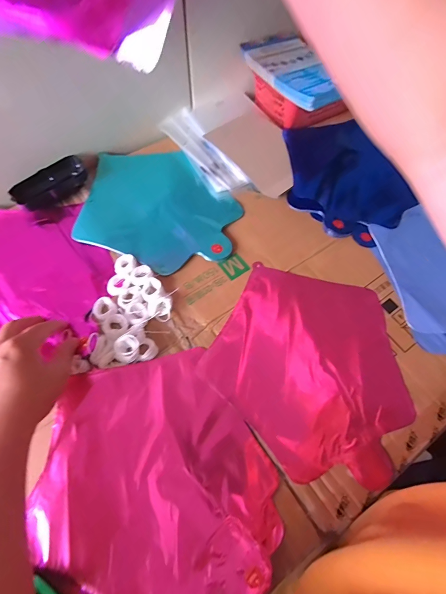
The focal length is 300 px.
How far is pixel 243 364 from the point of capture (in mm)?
356

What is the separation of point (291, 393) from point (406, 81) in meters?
0.296

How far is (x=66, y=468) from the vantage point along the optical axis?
0.302 metres

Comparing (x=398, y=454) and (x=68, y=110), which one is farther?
(x=68, y=110)

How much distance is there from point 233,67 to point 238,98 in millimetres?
48

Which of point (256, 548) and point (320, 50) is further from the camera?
point (256, 548)

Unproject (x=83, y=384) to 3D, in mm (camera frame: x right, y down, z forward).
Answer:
(-156, 98, 335)

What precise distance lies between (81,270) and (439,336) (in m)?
0.471

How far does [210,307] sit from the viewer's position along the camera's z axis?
0.380 m

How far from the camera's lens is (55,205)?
0.460 m

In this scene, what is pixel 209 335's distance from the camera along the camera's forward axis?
1.198ft

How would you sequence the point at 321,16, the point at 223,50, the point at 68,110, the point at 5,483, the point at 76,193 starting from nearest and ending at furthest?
the point at 321,16, the point at 5,483, the point at 76,193, the point at 223,50, the point at 68,110

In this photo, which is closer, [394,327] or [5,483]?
[5,483]

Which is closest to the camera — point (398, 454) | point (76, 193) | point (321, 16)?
point (321, 16)

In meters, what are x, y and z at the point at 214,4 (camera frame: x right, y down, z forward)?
(-0.014, -0.466, 0.477)

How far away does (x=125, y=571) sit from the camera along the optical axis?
10.66 inches

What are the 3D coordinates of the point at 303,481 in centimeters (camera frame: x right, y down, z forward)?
(8.3, 19.0, 30.7)

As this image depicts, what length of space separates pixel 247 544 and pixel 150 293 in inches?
11.06

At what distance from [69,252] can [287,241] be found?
0.304 meters

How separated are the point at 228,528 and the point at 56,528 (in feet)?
0.535

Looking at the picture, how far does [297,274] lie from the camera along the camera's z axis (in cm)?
40.3

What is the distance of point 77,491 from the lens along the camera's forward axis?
11.58 inches

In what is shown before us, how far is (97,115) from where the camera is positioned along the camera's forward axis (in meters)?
0.645
